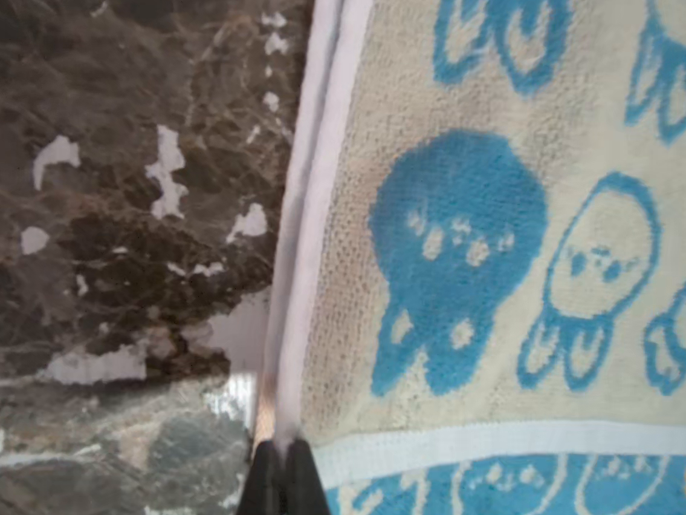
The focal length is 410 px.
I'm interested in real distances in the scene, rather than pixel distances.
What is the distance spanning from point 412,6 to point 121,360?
11.1 centimetres

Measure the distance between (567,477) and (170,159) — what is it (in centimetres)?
17.7

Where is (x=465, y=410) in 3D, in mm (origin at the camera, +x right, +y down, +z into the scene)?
(38, 45, 142)

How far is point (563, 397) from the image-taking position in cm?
15.6

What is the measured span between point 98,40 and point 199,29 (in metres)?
0.022

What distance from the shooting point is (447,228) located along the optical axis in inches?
4.69

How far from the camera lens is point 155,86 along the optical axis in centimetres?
8.6

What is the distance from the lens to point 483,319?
132 mm

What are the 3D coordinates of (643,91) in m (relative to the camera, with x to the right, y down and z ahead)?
(0.085, -0.045, 0.130)

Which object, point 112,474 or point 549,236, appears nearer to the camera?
point 112,474

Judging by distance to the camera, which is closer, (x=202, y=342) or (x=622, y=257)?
(x=202, y=342)

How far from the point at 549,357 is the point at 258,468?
0.106 meters

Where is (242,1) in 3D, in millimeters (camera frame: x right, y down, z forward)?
(-23, -55, 88)

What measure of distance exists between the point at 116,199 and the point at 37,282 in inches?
1.04

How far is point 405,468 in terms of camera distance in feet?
0.463

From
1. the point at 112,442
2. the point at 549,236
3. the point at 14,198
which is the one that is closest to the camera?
the point at 14,198

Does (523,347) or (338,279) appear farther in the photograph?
(523,347)

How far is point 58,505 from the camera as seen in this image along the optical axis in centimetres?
10.5

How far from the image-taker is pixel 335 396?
0.123 metres

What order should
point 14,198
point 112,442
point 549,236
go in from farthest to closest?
1. point 549,236
2. point 112,442
3. point 14,198

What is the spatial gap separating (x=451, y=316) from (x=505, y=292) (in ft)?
0.060

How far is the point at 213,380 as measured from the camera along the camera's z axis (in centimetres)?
11.2

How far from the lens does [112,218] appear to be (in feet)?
0.295
